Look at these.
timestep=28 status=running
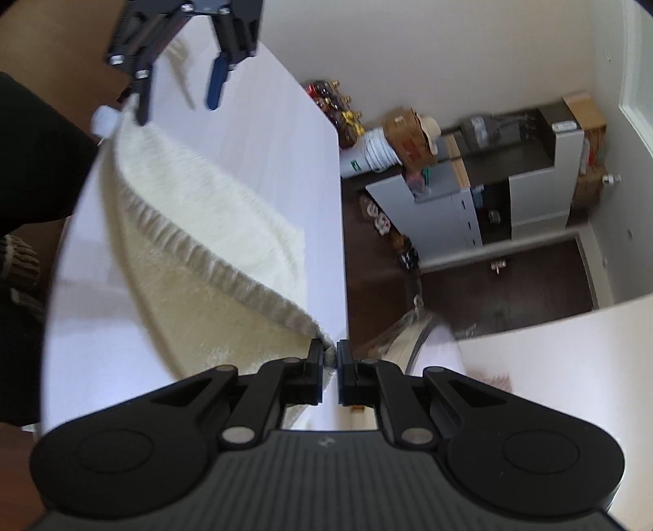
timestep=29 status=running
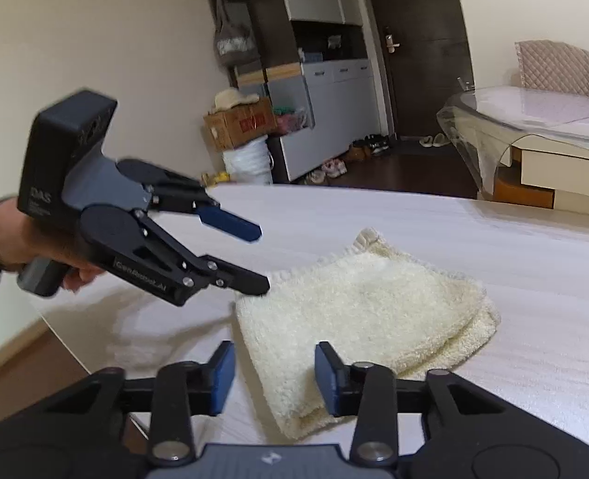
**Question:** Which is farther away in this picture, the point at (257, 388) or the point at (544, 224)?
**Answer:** point at (544, 224)

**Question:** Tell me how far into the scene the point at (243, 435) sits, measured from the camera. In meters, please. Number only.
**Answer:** 0.16

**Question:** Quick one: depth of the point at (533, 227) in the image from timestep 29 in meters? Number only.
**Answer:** 0.29

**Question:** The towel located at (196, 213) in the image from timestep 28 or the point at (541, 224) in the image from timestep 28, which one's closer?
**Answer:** towel located at (196, 213) in the image from timestep 28

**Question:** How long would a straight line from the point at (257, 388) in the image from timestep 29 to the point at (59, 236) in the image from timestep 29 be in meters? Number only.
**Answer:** 0.18

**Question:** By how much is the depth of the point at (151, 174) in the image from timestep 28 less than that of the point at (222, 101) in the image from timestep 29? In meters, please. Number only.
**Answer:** 1.86

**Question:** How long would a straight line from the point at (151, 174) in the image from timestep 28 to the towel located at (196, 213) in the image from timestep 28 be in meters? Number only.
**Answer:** 0.05

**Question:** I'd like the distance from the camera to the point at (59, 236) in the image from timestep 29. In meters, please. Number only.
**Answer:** 0.21

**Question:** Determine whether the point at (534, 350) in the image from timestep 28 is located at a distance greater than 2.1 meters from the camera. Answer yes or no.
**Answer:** No

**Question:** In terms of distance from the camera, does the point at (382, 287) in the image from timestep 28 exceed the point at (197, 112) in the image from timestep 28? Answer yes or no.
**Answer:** Yes

